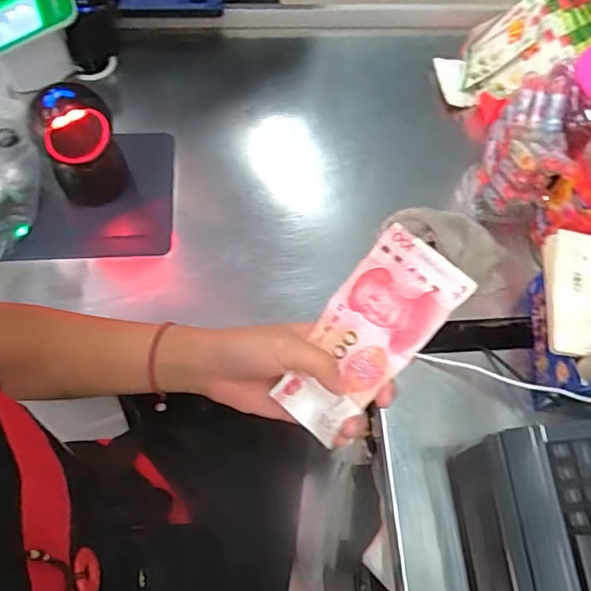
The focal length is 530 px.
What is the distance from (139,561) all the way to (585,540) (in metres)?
0.37

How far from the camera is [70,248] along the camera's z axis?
68.5cm

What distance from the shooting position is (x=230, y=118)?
0.82m

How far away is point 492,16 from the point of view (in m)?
0.86

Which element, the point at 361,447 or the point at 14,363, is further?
the point at 361,447

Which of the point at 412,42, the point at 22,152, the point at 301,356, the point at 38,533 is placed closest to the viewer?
the point at 38,533

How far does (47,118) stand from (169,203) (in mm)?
179

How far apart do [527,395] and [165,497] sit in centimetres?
42.7

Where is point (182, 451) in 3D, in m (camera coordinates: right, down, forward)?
(-0.127, 0.176, 0.605)

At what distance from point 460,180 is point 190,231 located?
399 mm

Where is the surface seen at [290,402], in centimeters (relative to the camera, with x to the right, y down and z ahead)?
(-0.3, 7.5, 37.4)

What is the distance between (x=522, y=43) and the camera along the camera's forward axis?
758 millimetres

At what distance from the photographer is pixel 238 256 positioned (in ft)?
2.29

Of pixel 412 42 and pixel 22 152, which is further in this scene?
pixel 412 42

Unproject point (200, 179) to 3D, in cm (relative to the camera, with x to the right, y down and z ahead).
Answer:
(-13.6, -16.5, 76.5)

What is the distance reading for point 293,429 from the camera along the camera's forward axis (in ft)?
2.15

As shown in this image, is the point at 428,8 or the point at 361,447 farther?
the point at 428,8

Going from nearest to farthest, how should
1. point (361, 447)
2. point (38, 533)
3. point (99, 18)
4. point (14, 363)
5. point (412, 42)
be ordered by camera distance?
point (38, 533) < point (14, 363) < point (361, 447) < point (99, 18) < point (412, 42)

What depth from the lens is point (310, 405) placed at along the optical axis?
1.268 ft

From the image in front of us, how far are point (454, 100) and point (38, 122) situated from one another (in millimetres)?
596

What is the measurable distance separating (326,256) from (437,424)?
0.26m

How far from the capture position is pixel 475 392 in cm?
66.0

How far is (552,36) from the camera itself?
2.496ft
